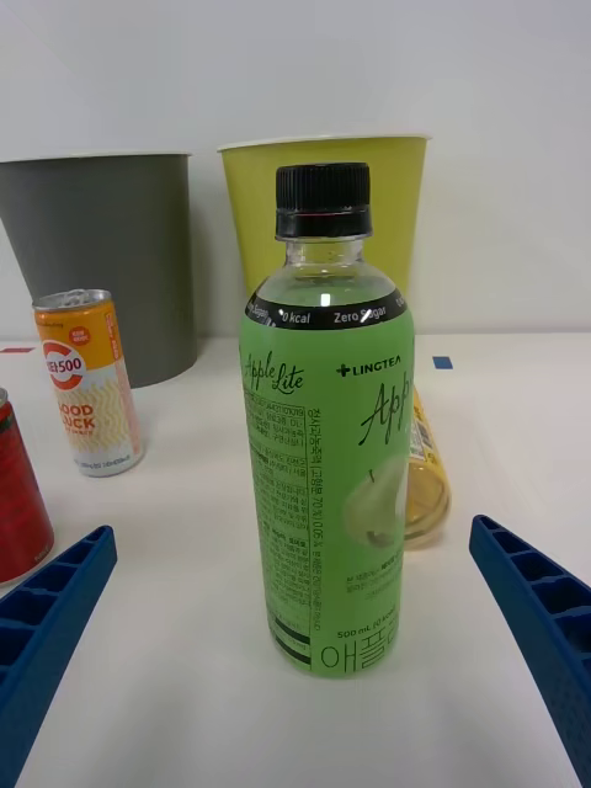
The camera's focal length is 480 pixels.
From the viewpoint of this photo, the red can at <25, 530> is 27 cm away.
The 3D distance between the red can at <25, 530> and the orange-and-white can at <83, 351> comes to 12 cm.
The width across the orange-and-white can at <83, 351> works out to 5 cm.
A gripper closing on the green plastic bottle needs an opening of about 6 cm.
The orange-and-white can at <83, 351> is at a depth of 32 cm.
